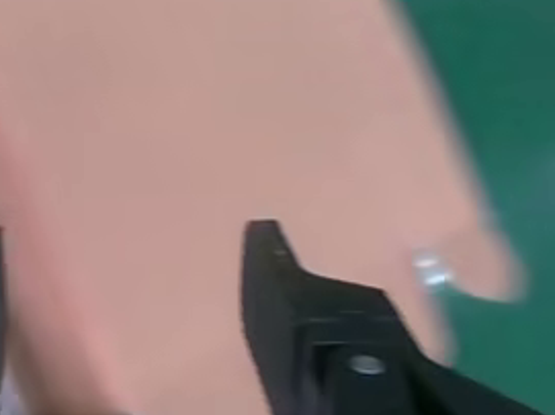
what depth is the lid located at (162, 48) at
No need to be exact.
37 cm
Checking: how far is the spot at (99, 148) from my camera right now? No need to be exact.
34 cm
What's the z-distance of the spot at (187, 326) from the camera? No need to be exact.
34 cm
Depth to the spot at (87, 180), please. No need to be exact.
33 cm
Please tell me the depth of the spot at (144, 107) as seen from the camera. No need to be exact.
36 cm
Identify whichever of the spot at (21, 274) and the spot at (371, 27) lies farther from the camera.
the spot at (371, 27)
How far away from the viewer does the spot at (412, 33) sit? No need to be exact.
50 cm
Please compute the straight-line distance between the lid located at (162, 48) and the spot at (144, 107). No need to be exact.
3 cm
